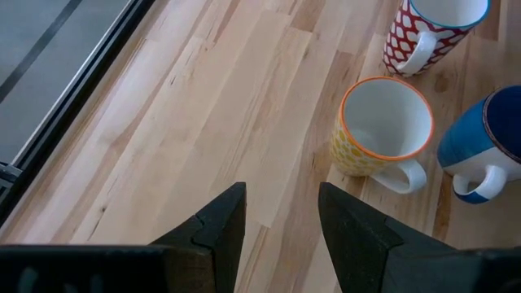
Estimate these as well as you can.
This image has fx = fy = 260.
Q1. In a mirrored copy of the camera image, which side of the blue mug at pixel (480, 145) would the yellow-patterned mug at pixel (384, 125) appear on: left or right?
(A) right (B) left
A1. A

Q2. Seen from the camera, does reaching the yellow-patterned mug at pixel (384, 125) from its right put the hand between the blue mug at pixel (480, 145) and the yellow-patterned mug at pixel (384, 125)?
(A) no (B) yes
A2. B

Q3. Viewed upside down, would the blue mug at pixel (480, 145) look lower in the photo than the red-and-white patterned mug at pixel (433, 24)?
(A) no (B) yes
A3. A

